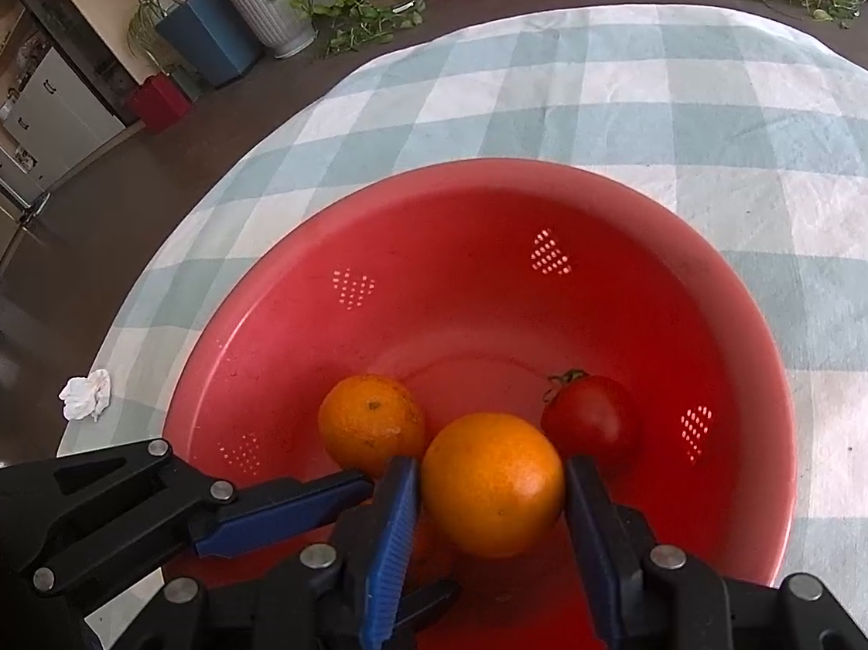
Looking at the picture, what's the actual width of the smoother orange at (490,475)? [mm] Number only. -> 37
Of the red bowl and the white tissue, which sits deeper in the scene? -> white tissue
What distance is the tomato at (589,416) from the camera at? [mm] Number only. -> 137
